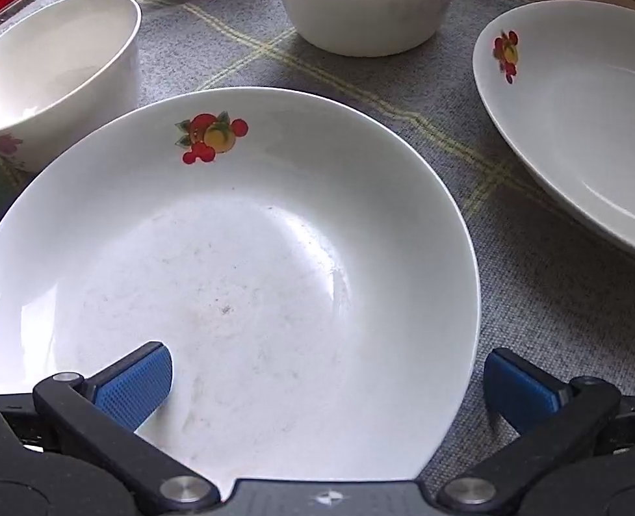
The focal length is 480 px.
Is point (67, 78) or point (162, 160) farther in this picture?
point (67, 78)

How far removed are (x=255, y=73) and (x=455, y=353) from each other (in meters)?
0.190

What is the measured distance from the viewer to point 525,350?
153 mm

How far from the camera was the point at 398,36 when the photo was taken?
0.220m

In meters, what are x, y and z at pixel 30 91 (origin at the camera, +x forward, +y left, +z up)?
(0.235, 0.169, 0.095)

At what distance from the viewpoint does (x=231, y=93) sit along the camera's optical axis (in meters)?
0.190

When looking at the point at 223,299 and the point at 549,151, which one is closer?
the point at 223,299

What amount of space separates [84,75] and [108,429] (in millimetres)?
241

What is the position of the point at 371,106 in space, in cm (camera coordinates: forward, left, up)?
(22.4, -2.6, 7.3)

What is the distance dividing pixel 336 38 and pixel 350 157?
8.6cm

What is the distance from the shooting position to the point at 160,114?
0.192 meters

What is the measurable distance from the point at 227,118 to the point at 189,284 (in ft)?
0.231

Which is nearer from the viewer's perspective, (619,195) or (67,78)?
(619,195)

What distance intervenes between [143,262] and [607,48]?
26.1 centimetres

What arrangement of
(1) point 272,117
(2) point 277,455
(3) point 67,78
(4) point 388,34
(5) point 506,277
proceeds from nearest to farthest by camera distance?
(2) point 277,455 → (5) point 506,277 → (1) point 272,117 → (4) point 388,34 → (3) point 67,78

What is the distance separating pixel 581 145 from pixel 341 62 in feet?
0.432

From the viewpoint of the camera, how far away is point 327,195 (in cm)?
18.2

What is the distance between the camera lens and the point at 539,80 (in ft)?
0.703

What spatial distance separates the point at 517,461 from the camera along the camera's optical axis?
0.200ft

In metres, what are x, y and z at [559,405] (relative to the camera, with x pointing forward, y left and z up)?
(0.086, -0.049, -0.030)

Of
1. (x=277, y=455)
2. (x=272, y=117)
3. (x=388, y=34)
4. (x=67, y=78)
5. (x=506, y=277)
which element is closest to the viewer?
(x=277, y=455)

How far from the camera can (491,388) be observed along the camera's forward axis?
5.07 inches

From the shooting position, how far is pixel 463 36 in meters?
0.250
